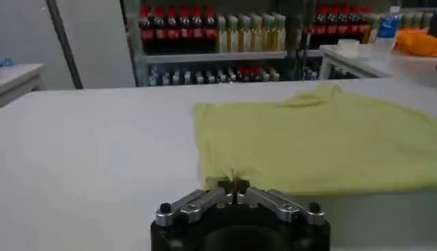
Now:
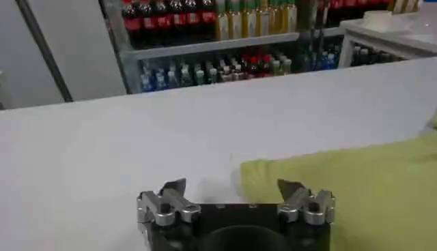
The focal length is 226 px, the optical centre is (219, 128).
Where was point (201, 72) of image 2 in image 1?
[201, 78]
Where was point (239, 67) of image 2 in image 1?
[234, 76]
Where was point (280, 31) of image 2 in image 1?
[271, 49]
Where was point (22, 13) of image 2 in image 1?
[51, 17]
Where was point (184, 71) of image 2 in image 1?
[186, 76]
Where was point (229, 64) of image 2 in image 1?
[226, 73]
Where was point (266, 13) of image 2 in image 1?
[260, 34]
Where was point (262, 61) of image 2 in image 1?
[255, 73]
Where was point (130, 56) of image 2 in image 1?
[142, 60]
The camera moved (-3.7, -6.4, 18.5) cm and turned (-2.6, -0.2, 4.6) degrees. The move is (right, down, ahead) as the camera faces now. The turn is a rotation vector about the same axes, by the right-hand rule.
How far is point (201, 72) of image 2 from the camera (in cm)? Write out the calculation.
In image 1: (201, 78)
Lens distortion: small
With the camera's turn undone = (201, 78) rotated by (2.6, 0.2, -4.6) degrees = (197, 69)
Disparity in x = 197 - 201 = -4 px, too small to triangulate
Depth by eye: about 123.2 cm
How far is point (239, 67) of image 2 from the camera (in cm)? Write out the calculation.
In image 1: (234, 76)
Lens distortion: small
With the camera's turn undone = (234, 76) rotated by (2.6, 0.2, -4.6) degrees = (230, 64)
Disparity in x = 230 - 239 = -9 px, too small to triangulate
Depth by eye: about 124.0 cm
